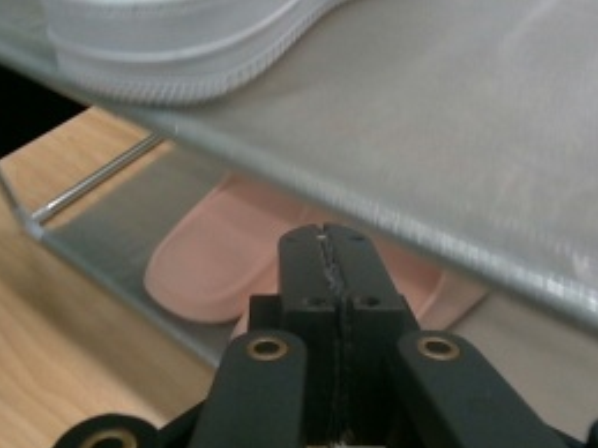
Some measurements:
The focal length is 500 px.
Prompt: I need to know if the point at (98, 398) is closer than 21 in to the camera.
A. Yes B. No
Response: A.

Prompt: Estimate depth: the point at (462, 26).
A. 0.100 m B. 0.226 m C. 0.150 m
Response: B.

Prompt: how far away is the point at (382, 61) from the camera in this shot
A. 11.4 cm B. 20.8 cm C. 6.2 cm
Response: B.

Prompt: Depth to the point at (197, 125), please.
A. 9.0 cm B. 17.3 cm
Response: B.

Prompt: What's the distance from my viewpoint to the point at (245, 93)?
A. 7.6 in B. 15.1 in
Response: A.

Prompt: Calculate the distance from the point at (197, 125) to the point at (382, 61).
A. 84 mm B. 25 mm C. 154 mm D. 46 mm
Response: A.

